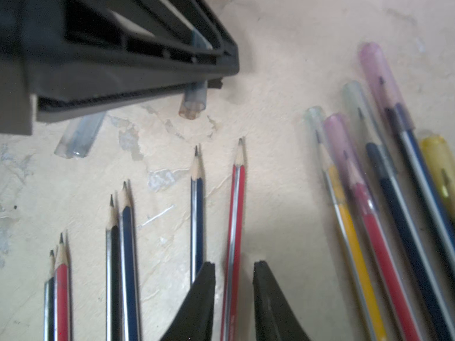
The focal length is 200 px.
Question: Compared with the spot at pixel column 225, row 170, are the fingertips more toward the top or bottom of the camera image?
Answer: bottom

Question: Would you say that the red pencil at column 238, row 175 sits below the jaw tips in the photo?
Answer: no

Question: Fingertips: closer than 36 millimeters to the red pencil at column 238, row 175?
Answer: no

